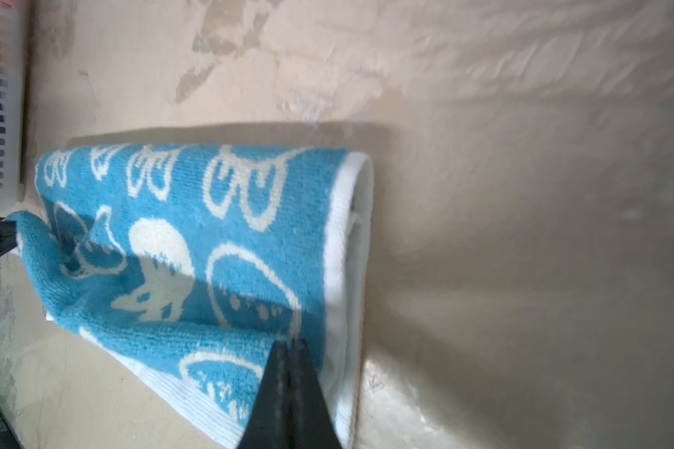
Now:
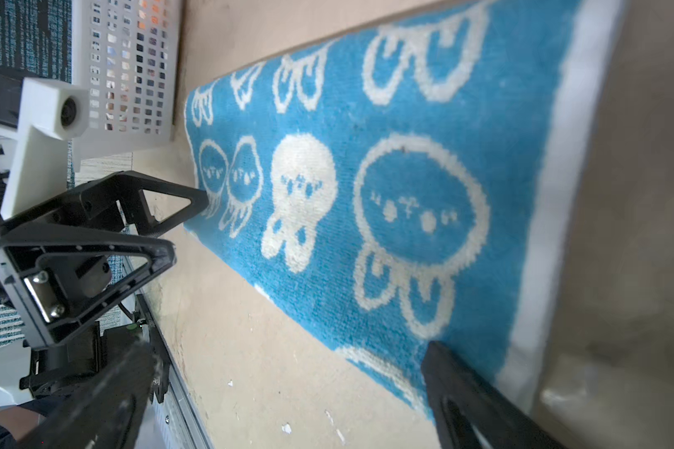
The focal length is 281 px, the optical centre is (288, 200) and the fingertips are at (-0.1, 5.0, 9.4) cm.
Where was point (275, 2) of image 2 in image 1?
[140, 95]
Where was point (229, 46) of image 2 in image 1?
[90, 117]
